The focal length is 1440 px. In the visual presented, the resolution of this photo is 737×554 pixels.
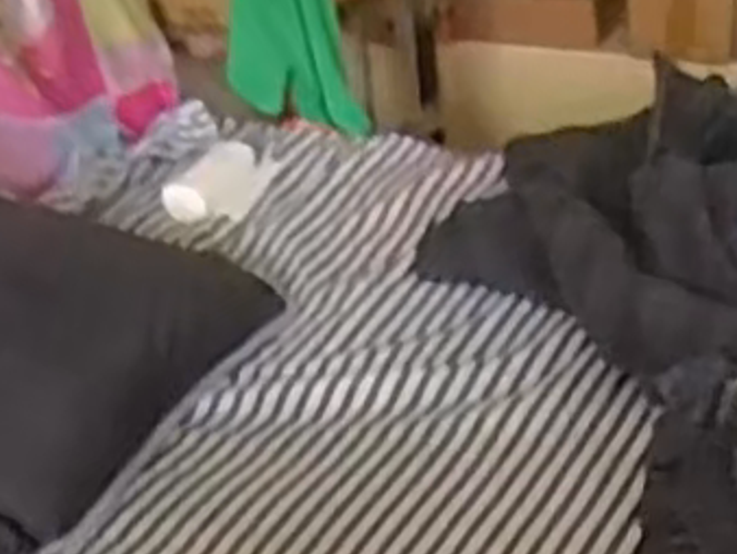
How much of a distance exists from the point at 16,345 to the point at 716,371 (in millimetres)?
611

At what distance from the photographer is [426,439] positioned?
4.354 feet

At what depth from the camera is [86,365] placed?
1.316m

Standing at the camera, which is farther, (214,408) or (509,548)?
(214,408)

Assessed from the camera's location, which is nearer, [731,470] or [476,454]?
[731,470]

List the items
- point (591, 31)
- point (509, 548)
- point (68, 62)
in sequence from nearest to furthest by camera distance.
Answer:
point (509, 548)
point (68, 62)
point (591, 31)

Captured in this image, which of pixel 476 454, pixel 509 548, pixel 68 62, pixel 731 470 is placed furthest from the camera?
pixel 68 62

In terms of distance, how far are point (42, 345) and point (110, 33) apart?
2.111ft

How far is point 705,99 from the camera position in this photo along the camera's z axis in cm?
137.5

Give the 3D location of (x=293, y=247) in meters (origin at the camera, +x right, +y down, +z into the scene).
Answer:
(-0.081, -0.031, 1.594)

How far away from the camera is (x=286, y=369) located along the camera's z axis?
1.400 m

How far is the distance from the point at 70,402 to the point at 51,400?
0.017m

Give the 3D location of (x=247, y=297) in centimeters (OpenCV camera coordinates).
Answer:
(-12.0, 2.1, 145.7)

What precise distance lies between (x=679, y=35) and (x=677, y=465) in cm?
146.6

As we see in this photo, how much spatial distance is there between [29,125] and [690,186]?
2.478 feet

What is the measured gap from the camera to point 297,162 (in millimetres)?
1771

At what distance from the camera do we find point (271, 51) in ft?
6.009

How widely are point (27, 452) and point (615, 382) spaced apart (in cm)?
52.9

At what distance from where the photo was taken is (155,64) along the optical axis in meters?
1.928

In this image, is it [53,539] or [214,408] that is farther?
[214,408]

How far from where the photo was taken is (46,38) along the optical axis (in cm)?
171.7

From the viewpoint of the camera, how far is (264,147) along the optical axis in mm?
1797

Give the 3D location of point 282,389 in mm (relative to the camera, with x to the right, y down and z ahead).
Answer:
(-81, 107, 1377)
